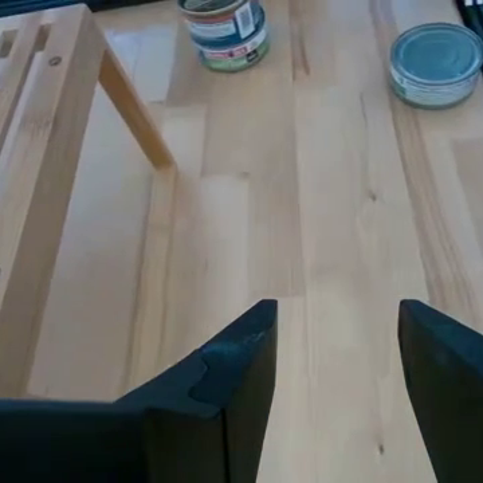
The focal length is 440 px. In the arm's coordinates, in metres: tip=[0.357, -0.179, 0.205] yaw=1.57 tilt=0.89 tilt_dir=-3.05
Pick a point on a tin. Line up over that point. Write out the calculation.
Tin: at (438, 51)
Where the gripper would land: (338, 434)
Error right in the image ≈ 0.114 m
Error up in the image ≈ 0.328 m
Image right, in the arm's axes = (cos(yaw), sin(yaw)) = (cos(1.57), sin(1.57)) = (0.001, 1.000)
Image up, in the arm's axes = (-sin(yaw), cos(yaw)) = (-1.000, 0.001)
Move = error right × image right + error up × image up = 0.114 × (0.001, 1.000) + 0.328 × (-1.000, 0.001) = (-0.328, 0.114) m
New position = tip + move = (0.357, -0.179) + (-0.328, 0.114) = (0.029, -0.065) m
Length of the move = √((-0.328)² + 0.114²) = 0.347 m
Lined up to begin with (within 0.02 m)? 0.347 ≥ 0.02, so no
